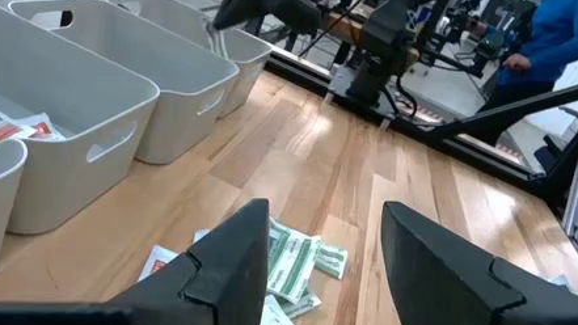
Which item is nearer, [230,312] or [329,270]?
[230,312]

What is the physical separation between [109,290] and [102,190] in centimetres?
9.2

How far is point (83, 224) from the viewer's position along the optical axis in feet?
0.982

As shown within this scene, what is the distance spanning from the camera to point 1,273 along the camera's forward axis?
9.66 inches

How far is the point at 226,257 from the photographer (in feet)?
0.243

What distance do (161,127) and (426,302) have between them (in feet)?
1.078

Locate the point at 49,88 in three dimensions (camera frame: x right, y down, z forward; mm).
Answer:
(-212, -66, 372)

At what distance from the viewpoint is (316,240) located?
1.255 ft

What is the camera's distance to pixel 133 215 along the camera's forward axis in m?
0.327

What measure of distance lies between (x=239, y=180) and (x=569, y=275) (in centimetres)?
42.9

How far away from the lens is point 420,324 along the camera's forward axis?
0.272 ft

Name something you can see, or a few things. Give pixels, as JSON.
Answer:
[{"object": "person", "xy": [560, 4]}]

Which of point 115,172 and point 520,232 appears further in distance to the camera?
point 520,232

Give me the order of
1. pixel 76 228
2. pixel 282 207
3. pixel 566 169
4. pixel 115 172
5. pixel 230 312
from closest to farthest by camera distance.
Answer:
pixel 230 312, pixel 76 228, pixel 115 172, pixel 282 207, pixel 566 169

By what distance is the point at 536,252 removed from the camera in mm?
550

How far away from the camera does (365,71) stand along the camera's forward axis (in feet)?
2.375

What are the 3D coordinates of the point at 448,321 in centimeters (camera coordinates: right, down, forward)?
(2.7, 2.7, 7.1)

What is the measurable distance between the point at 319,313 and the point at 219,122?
28.1 cm
